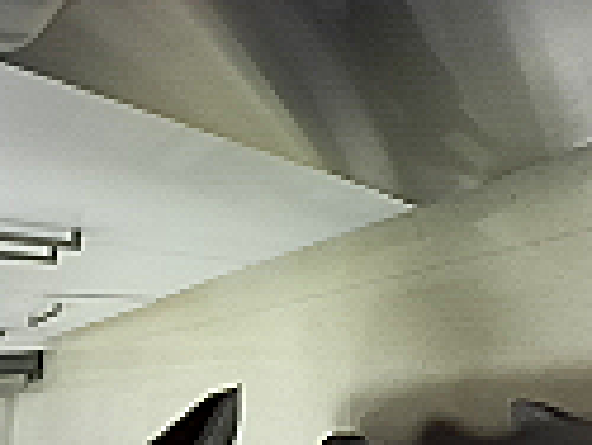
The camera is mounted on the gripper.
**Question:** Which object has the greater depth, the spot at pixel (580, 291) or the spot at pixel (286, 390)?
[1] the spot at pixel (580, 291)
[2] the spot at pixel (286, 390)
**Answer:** [2] the spot at pixel (286, 390)

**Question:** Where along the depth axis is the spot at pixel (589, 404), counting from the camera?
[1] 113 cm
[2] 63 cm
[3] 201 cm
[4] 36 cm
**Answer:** [2] 63 cm

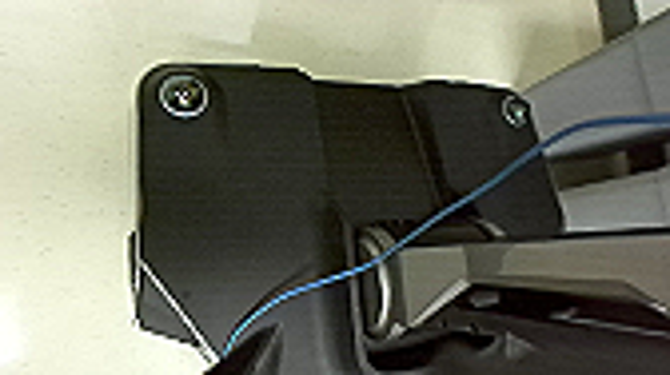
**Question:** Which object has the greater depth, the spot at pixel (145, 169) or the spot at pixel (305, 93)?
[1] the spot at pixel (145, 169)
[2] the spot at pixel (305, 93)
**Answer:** [2] the spot at pixel (305, 93)

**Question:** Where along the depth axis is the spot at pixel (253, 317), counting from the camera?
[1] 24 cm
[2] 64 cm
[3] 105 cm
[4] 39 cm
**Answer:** [4] 39 cm

